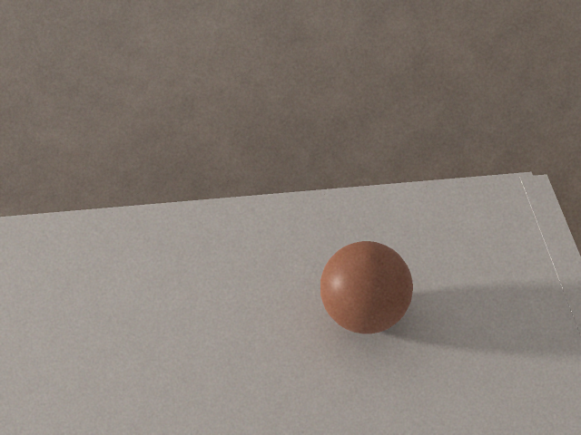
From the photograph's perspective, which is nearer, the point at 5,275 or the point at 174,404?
the point at 174,404

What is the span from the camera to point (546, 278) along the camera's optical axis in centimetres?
49.6

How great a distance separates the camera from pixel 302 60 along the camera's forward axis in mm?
1000

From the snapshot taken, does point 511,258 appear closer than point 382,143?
Yes

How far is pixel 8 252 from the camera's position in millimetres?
514

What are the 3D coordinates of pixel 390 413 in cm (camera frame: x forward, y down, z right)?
(44.4, 8.6, 4.4)

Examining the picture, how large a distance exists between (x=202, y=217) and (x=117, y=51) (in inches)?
16.95

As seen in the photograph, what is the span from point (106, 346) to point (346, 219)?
14.0 centimetres

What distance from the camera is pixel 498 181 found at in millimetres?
544

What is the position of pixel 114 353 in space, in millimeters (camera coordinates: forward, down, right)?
(468, 63, -81)

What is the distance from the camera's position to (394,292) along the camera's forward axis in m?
0.45

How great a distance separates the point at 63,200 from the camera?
39.99 inches

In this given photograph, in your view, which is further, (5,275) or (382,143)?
(382,143)

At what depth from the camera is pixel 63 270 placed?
505 mm

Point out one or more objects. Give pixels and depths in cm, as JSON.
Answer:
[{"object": "ball", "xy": [366, 287], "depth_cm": 44.5}]

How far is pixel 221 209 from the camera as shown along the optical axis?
53.3 cm

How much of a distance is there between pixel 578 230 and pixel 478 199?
894 mm

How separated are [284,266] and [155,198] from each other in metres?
0.57
